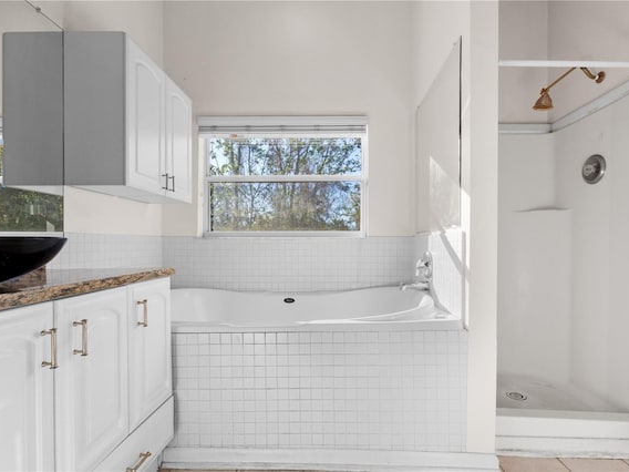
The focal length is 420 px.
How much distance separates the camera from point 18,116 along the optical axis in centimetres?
158

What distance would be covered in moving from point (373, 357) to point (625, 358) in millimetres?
1340

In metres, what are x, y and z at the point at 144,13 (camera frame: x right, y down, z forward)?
(-1.15, -1.51, 2.90)

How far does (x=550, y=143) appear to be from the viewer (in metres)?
2.80

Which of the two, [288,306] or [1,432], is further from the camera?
[288,306]

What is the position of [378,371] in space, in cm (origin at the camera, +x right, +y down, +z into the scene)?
(28, 60, 185)

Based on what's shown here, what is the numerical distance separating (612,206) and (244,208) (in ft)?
7.82

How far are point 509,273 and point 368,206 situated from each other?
109cm

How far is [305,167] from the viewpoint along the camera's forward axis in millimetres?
3267

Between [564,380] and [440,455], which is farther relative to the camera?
[564,380]

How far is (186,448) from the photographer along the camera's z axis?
74.0 inches

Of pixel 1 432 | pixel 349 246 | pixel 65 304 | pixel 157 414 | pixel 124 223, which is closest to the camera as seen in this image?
pixel 1 432

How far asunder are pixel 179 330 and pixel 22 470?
91cm

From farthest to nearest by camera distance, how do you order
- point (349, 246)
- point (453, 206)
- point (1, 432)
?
point (349, 246) → point (453, 206) → point (1, 432)

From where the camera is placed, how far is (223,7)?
317cm

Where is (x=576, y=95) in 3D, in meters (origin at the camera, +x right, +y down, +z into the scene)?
(1.60, -0.86, 2.54)

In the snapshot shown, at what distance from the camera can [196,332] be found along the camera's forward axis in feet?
6.17

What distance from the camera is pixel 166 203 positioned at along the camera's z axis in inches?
116

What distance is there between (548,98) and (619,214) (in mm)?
809

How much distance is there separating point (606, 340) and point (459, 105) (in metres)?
1.53

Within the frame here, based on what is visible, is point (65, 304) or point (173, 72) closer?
point (65, 304)

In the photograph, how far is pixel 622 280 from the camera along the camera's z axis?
6.97 feet

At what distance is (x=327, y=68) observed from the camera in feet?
10.3
